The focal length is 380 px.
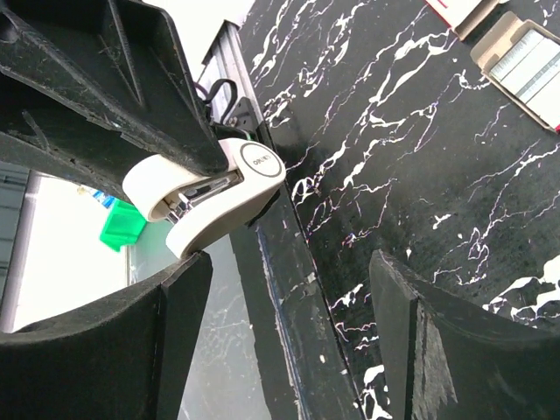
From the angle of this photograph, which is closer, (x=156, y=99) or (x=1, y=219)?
(x=156, y=99)

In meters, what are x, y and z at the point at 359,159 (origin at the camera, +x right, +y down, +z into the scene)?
(0.074, -0.046, 0.347)

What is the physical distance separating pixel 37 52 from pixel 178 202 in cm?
6.3

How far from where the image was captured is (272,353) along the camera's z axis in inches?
15.51

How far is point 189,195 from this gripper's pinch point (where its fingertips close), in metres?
0.044

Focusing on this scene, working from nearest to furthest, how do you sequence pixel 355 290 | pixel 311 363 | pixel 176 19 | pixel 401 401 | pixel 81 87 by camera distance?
pixel 401 401
pixel 81 87
pixel 355 290
pixel 311 363
pixel 176 19

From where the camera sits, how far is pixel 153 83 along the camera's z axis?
0.153 meters

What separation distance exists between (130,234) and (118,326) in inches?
33.02

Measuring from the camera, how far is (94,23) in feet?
0.496

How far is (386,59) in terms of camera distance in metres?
0.342

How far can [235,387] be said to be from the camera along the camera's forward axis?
0.439m

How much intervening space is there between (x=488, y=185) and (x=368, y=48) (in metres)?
0.194

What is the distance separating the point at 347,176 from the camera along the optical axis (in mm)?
354

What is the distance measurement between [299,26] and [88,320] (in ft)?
1.572

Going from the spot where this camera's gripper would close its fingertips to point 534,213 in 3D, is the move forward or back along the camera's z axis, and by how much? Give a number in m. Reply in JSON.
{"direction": "forward", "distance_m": 0.066}

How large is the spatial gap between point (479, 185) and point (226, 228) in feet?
0.602

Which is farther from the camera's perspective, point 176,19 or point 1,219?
point 1,219

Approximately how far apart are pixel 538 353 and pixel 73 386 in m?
0.070

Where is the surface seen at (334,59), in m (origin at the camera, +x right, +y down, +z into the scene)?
(0.060, -0.162, 0.407)

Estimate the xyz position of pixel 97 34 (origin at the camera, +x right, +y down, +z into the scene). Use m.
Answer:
(-0.071, -0.069, 0.153)

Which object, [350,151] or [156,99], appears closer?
[156,99]

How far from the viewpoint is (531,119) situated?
0.745 feet

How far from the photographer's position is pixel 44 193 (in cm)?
247.7

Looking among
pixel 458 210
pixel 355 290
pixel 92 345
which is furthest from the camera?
pixel 355 290

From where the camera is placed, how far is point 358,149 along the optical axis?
34.9 centimetres

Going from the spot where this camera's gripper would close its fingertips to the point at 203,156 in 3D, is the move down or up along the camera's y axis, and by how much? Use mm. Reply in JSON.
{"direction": "up", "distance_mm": 39}

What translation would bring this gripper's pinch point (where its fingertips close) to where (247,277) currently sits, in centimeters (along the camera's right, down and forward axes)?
(-4.2, 6.3, 31.5)
